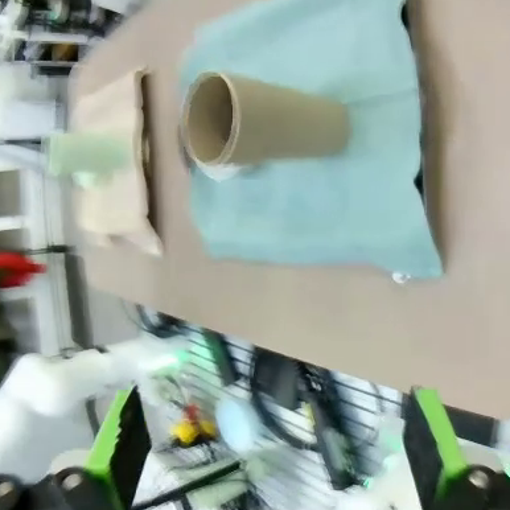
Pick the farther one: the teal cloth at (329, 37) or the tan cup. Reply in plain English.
The teal cloth lies farther out.

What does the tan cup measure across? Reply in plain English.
About 7.1 centimeters across.

